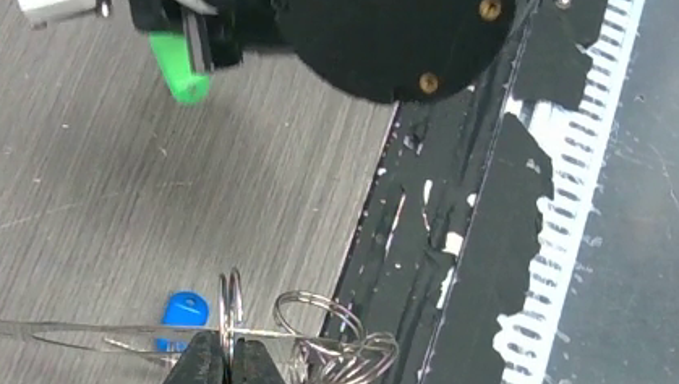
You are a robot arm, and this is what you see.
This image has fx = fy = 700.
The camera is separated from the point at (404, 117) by 42.9 centimeters.
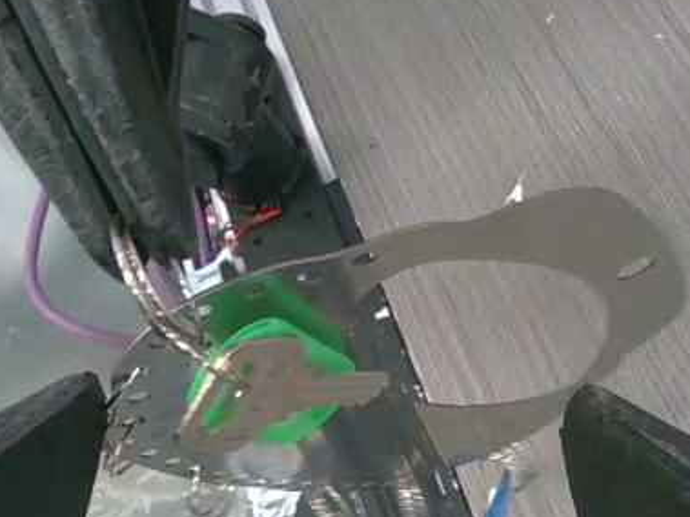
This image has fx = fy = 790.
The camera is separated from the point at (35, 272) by 60.3 centimeters.
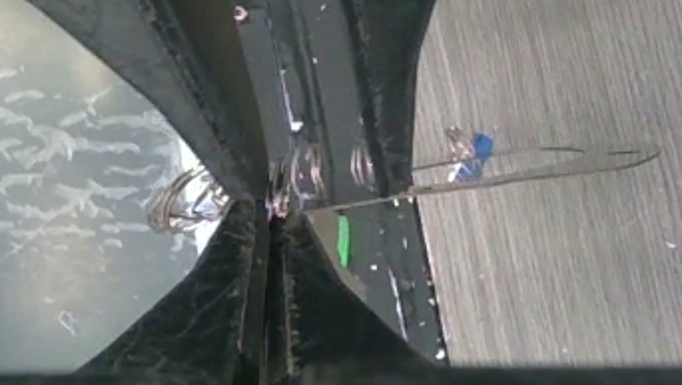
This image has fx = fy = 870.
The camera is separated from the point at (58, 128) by 51.5 centimeters.
